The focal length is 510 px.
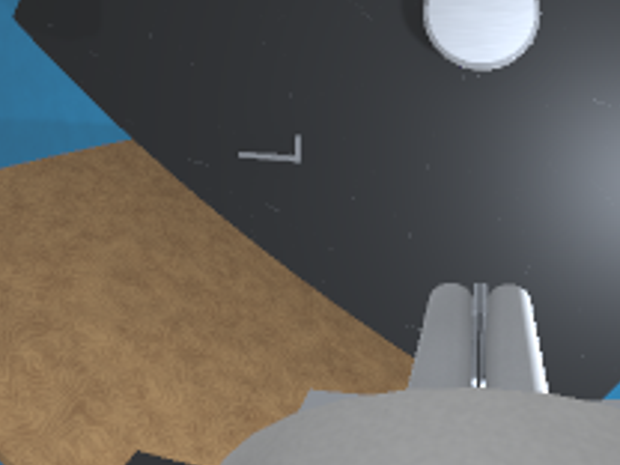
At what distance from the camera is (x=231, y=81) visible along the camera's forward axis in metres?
0.436

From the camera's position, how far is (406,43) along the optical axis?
14.85 inches

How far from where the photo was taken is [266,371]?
2.294 feet

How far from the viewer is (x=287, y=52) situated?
41.2 cm

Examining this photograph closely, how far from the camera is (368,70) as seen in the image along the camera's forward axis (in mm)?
393

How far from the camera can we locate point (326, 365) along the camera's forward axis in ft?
2.552

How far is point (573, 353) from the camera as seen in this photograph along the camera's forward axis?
40.1 centimetres
